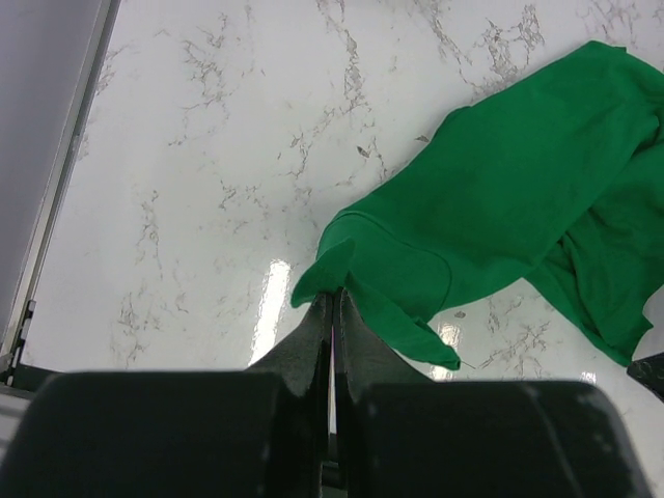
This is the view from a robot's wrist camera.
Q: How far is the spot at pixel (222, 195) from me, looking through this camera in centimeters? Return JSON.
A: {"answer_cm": 41.4}
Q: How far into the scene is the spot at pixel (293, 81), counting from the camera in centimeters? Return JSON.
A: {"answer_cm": 42.5}
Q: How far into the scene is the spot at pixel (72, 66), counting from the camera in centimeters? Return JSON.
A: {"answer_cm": 42.8}
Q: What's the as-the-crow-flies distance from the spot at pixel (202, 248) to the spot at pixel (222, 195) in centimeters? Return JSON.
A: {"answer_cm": 5.7}
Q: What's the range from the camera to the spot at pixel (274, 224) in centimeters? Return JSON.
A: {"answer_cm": 41.2}
